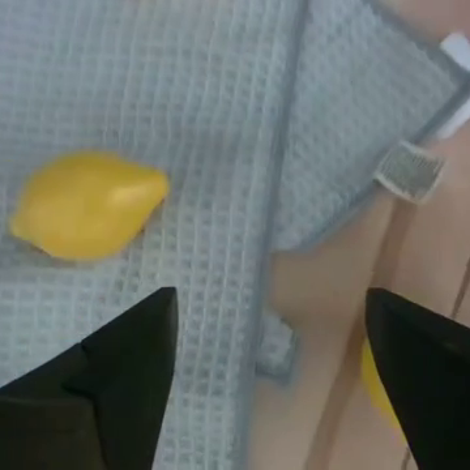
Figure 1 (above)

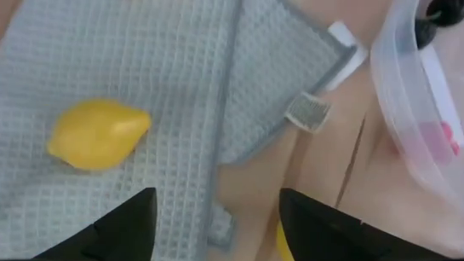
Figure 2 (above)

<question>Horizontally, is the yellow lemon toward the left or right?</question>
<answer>Left.</answer>
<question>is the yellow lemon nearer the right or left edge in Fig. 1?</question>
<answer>Left.</answer>
